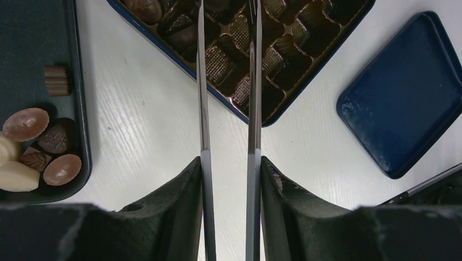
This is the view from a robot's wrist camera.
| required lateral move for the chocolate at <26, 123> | Left. |
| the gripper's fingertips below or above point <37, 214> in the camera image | Above. |
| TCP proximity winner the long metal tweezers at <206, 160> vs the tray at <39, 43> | The long metal tweezers. |
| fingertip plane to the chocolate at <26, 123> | 6 cm. |
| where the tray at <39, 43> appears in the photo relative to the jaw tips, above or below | Above. |
